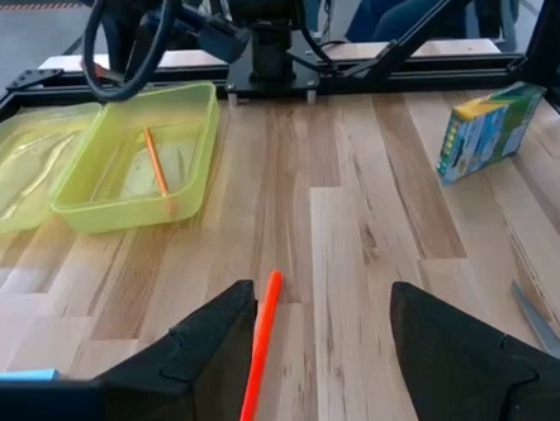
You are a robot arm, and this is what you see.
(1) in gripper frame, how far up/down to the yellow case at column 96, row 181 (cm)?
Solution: The up/down move of the end effector in its own frame that lines it up with the yellow case at column 96, row 181 is 4.7cm down.
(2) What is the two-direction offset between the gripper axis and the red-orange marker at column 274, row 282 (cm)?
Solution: To center the red-orange marker at column 274, row 282 on the tool axis, the gripper moves 2.6cm left and 9.7cm down.
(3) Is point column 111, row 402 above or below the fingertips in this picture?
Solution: In the picture, point column 111, row 402 is below the fingertips.
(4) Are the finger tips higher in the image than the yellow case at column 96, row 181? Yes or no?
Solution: No.
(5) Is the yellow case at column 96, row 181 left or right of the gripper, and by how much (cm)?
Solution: Taken left-right from the claw, the yellow case at column 96, row 181 is located 22.5cm left.
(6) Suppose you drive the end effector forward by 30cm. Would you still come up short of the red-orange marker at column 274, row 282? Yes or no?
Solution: no
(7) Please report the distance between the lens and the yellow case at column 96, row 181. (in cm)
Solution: The camera sees the yellow case at column 96, row 181 at a depth of 44.6cm.
